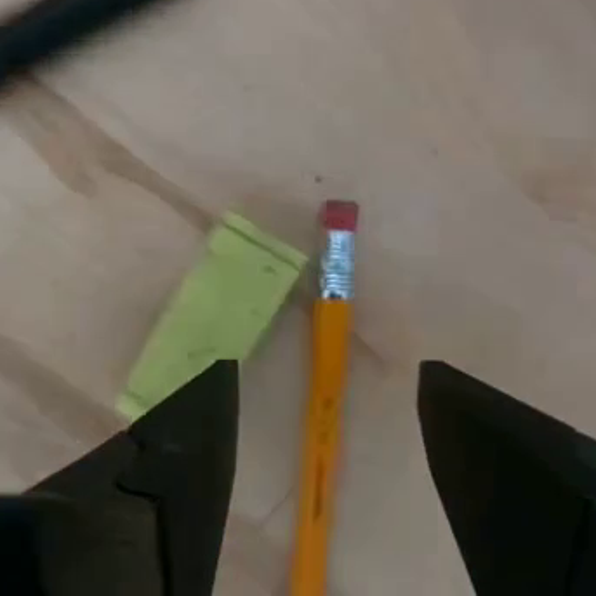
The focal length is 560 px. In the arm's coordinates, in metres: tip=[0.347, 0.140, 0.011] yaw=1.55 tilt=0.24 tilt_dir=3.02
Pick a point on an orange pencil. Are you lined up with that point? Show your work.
Orange pencil: at (322, 397)
Going straight down, the gripper lands at: (321, 364)
Gap right in the image ~ 0.001 m
Gap up in the image ~ -0.007 m
Image right, in the arm's axes = (cos(yaw), sin(yaw)) = (cos(1.55), sin(1.55)) = (0.021, 1.000)
Image up, in the arm's axes = (-sin(yaw), cos(yaw)) = (-1.000, 0.021)
Move = gap right * image right + gap up * image up = 0.001 * (0.021, 1.000) + (-0.007) * (-1.000, 0.021) = (0.007, 0.001) m
New position = tip + move = (0.347, 0.140) + (0.007, 0.001) = (0.354, 0.141) m
Length of the move = sqrt(0.007**2 + 0.001**2) = 0.007 m
Lined up (within 0.02 m)? 0.007 < 0.02, so yes
